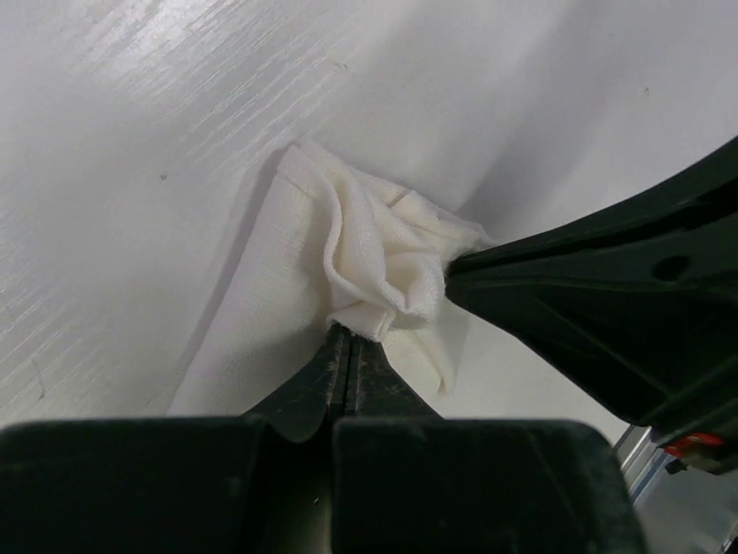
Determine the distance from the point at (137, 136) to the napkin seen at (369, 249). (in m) 0.068
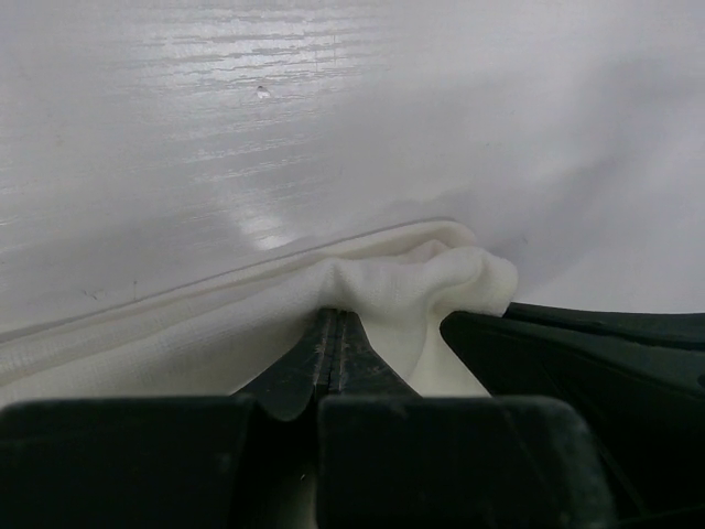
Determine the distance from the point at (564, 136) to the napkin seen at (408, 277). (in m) 0.104
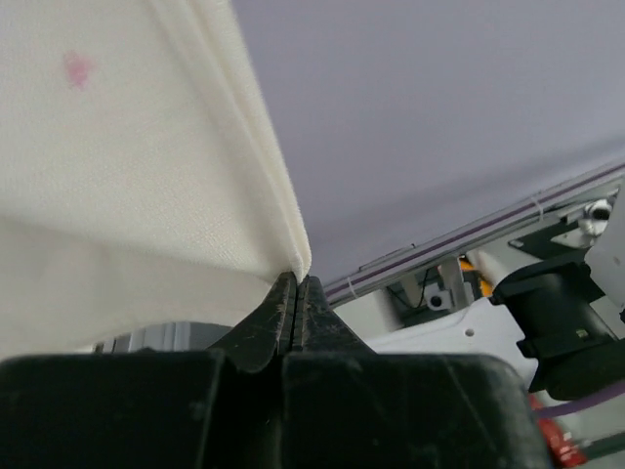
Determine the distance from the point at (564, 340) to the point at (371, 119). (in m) 0.330
